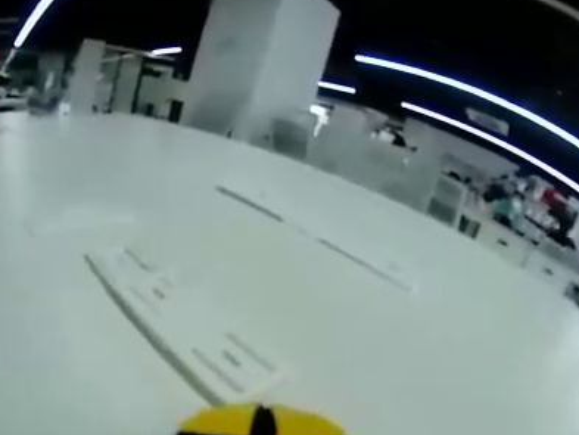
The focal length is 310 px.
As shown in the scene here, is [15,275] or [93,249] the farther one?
[93,249]

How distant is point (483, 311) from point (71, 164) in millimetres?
561

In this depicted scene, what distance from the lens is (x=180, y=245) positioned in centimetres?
23.3

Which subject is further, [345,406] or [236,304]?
[236,304]

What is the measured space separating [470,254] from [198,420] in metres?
0.545

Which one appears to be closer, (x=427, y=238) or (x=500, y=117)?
(x=427, y=238)

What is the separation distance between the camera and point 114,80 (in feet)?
14.426

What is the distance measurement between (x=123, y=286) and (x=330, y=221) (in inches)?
11.14

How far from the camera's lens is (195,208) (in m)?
0.313

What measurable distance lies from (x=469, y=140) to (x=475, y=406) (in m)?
5.331

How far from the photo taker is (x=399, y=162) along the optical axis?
111.4 centimetres

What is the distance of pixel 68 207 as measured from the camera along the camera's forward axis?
0.782 ft

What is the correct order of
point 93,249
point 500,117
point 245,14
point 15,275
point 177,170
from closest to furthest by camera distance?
1. point 15,275
2. point 93,249
3. point 177,170
4. point 245,14
5. point 500,117

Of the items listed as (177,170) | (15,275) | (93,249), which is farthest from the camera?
(177,170)

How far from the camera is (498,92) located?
3.523 metres

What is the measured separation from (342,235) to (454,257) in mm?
215

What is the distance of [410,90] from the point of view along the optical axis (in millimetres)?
4716

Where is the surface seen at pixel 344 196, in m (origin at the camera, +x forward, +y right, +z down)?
(0.571, 0.101, -0.039)

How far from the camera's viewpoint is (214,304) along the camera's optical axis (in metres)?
0.177

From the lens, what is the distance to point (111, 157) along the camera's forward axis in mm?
438

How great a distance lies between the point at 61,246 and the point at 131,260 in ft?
0.191

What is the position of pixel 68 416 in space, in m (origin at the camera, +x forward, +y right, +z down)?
(0.078, -0.084, 0.075)

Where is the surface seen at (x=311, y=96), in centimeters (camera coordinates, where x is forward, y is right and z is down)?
(344.2, 27.9, -142.0)
